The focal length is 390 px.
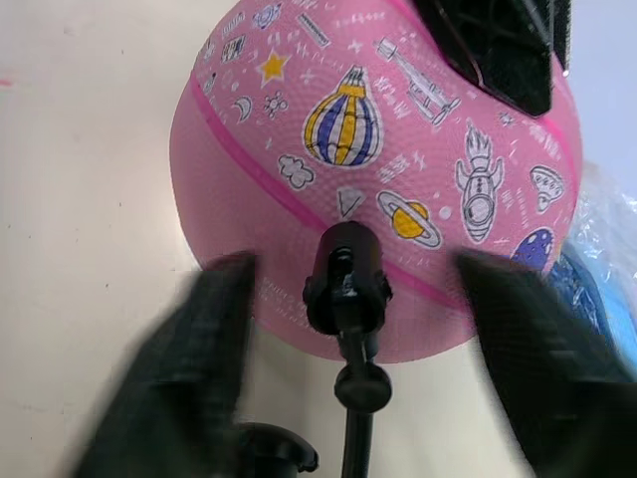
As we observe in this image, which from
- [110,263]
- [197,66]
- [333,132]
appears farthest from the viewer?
[110,263]

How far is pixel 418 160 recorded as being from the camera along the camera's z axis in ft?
0.32

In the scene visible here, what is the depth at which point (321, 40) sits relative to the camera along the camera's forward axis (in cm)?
9.7

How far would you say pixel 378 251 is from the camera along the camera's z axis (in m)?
0.09

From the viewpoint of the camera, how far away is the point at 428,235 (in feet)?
0.33

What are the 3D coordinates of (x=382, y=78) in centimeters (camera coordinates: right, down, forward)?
(1.6, -3.9, 9.5)

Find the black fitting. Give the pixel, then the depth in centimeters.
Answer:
(344,277), 8.4 centimeters

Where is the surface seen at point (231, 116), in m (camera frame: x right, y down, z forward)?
(-0.023, -0.033, 0.104)

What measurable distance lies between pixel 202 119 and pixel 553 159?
0.10 meters

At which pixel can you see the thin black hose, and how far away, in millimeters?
(354, 438), 103 millimeters

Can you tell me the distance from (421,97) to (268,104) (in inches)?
1.51

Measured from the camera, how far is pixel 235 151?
10.5cm

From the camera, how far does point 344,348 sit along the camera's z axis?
0.09 m

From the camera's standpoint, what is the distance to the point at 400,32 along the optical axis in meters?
0.10

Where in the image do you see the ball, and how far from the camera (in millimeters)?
(383, 179), 96 millimeters

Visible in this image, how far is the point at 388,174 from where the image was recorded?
0.314 ft

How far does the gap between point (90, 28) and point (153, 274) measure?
0.520 feet

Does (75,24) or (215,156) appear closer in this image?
(215,156)

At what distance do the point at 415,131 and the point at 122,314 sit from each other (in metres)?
0.15

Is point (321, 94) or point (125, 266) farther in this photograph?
point (125, 266)
